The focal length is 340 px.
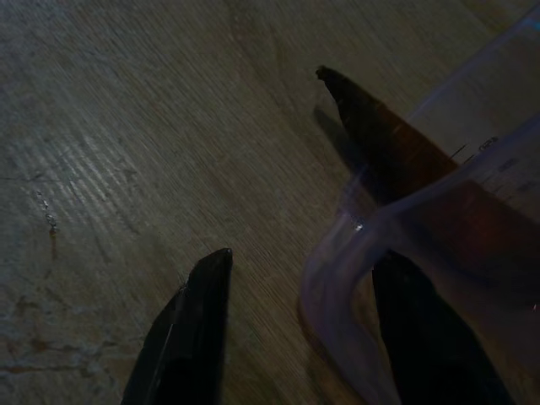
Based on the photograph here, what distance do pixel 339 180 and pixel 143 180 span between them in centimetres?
7.6

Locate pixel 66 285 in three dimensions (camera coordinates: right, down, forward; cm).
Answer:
(-6.2, 2.7, 10.2)

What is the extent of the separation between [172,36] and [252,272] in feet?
0.33

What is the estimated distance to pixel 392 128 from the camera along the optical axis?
127 mm

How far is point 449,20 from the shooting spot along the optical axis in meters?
0.19

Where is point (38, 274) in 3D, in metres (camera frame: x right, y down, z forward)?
(-0.069, 0.024, 0.102)

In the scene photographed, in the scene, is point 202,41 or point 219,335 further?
point 202,41

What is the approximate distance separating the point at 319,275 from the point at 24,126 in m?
0.11

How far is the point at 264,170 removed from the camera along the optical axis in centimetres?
13.2

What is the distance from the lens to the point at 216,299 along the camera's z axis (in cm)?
8.7

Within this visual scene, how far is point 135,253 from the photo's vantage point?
0.11 metres

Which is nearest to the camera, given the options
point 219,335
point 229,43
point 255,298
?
point 219,335

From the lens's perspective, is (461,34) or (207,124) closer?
(207,124)

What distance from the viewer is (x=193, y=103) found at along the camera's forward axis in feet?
0.44

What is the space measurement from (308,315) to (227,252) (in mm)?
37

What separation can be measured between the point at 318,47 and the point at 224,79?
0.167ft

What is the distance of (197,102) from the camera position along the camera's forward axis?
135 mm

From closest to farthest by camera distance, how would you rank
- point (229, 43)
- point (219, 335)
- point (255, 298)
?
point (219, 335)
point (255, 298)
point (229, 43)

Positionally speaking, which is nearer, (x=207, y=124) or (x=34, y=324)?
(x=34, y=324)

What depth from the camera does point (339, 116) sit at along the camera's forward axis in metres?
0.15

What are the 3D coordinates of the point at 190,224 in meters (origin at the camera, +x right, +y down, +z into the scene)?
(-0.028, 0.010, 0.118)

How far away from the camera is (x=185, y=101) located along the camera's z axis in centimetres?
13.4

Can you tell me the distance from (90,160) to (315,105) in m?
0.09
